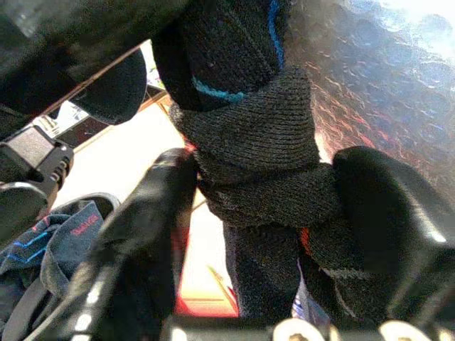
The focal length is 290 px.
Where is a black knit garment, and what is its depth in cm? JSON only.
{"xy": [242, 110], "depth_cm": 7.4}
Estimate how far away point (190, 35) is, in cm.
6.8
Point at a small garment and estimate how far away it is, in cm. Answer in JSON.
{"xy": [37, 252], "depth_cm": 36.8}
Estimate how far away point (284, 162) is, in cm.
7.7
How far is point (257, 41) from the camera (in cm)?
7.0
